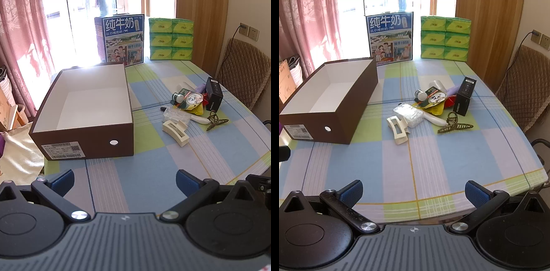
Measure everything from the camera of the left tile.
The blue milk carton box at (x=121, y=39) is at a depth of 0.64 m.
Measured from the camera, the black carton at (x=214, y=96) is 0.50 m away.
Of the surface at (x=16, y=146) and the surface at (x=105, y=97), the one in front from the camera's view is the surface at (x=105, y=97).
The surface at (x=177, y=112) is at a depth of 0.50 m.
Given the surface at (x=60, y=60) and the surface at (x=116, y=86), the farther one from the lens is the surface at (x=60, y=60).
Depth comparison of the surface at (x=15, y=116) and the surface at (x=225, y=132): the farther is the surface at (x=15, y=116).
